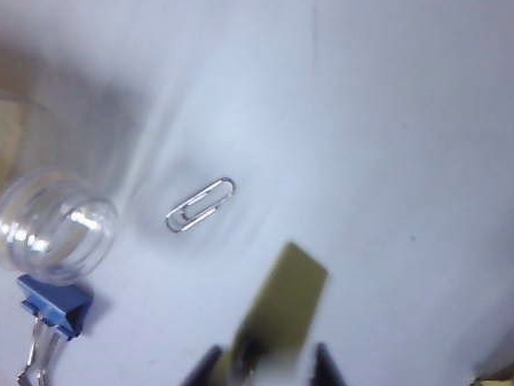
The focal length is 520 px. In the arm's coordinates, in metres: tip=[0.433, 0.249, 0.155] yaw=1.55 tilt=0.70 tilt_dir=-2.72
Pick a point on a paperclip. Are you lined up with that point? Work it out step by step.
Paperclip: at (179, 219)
Going straight down, the gripper lands at: (365, 290)
Gap right in the image ≈ -0.066 m
Gap up in the image ≈ 0.018 m
Image right, in the arm's axes = (cos(yaw), sin(yaw)) = (cos(1.55), sin(1.55)) = (0.021, 1.000)
Image up, in the arm's axes = (-sin(yaw), cos(yaw)) = (-1.000, 0.021)
Move = gap right × image right + gap up × image up = -0.066 × (0.021, 1.000) + 0.018 × (-1.000, 0.021) = (-0.019, -0.066) m
Target = tip + move = (0.433, 0.249) + (-0.019, -0.066) = (0.414, 0.183) m
Distance to move = √((-0.019)² + (-0.066)²) = 0.069 m
Lined up (within 0.02 m)? 0.069 ≥ 0.02, so no
